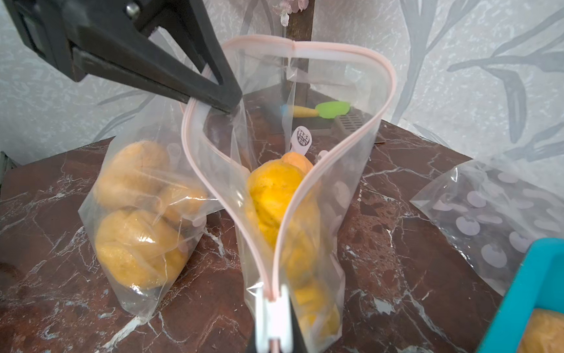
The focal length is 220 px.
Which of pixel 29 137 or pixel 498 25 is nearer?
pixel 498 25

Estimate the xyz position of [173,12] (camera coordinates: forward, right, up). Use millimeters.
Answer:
(121, -61, 86)

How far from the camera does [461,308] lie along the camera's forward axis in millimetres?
248

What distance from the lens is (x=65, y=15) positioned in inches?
3.07

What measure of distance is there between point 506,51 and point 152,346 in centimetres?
63.3

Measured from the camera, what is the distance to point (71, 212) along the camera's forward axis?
319 mm

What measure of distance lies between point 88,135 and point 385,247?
64.5cm

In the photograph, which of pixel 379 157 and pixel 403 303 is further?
pixel 379 157

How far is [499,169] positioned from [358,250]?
0.365 metres

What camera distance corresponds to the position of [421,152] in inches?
17.90

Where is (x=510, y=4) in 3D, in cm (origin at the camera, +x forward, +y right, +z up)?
(35.9, 35.9, 25.2)

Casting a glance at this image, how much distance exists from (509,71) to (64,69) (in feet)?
1.912

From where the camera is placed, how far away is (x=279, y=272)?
0.087m

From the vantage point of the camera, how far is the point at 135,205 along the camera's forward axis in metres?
0.215

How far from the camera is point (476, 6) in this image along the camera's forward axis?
0.386 m

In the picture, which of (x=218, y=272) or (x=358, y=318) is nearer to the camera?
(x=358, y=318)

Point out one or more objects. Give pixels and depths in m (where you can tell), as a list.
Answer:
- potatoes [273, 195]
- white zipper slider [272, 311]: 0.079 m
- filled bag [137, 221]: 0.214 m
- zipper bag [340, 195]

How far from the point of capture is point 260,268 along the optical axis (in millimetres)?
84
